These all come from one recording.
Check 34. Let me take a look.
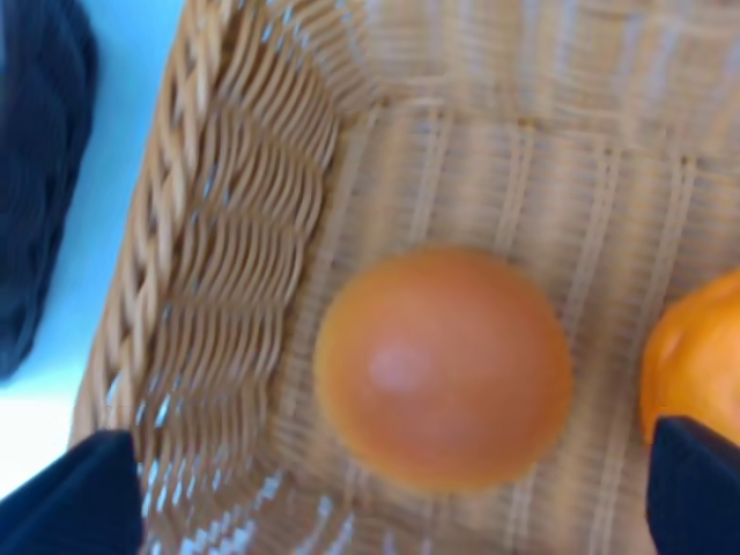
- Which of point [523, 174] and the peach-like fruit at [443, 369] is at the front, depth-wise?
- the peach-like fruit at [443, 369]
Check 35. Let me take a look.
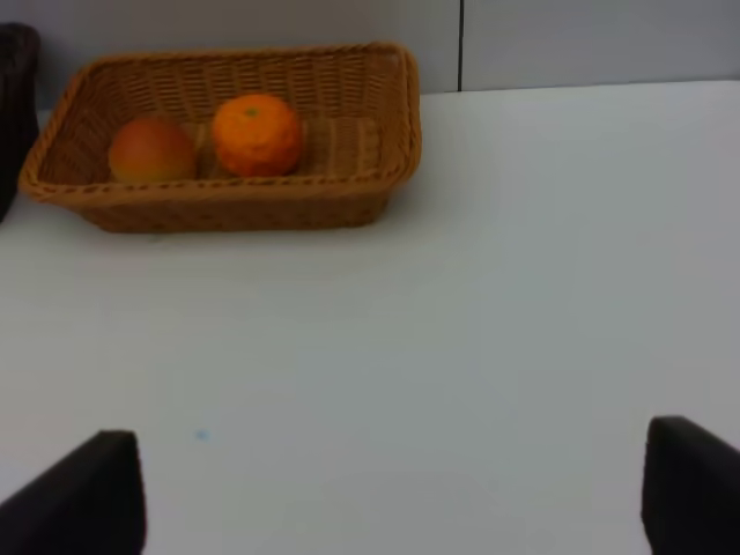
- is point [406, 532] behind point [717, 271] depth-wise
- nope
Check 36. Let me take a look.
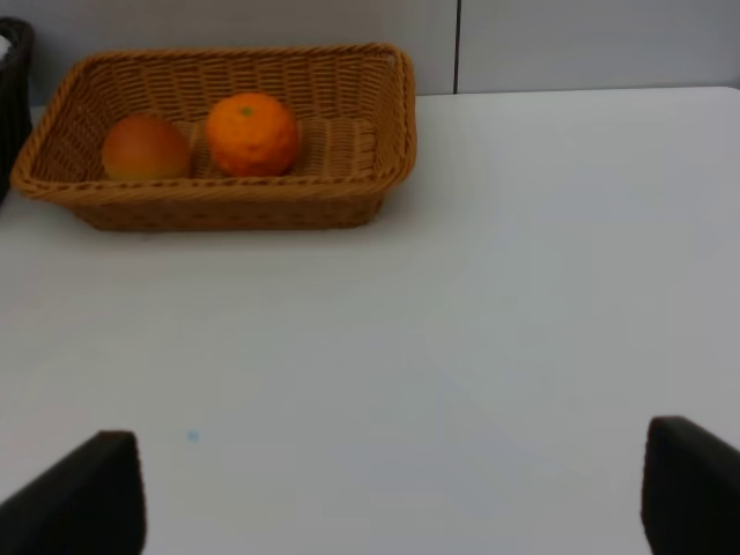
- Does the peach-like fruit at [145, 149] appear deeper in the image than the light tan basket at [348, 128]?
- nope
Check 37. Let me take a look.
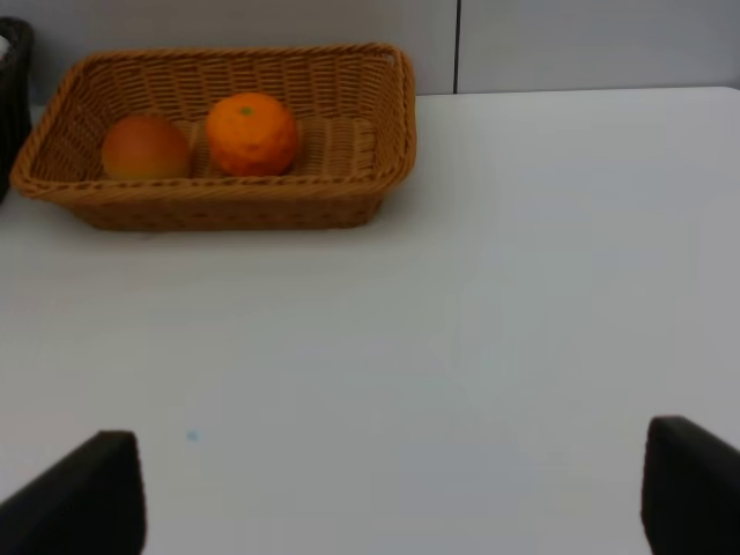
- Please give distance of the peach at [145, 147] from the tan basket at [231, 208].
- approx. 8.9 cm
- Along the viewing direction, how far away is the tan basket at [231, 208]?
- approx. 53.1 cm
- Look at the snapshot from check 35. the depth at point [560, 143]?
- approx. 62.2 cm
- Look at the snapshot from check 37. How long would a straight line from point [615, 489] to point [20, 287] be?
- approx. 43.4 cm
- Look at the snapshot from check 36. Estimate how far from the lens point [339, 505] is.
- approx. 40.0 cm
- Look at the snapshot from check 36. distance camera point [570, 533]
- approx. 38.4 cm
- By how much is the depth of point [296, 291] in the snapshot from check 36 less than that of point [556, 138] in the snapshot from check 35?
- 11.1 cm
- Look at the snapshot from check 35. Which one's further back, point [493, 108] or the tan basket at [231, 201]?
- point [493, 108]
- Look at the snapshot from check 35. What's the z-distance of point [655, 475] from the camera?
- approx. 11.5 cm
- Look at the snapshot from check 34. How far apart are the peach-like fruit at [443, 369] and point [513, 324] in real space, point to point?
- approx. 2.1 cm
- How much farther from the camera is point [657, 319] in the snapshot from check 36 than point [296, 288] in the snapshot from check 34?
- 25.2 cm
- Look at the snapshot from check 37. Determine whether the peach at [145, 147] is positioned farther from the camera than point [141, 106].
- nope
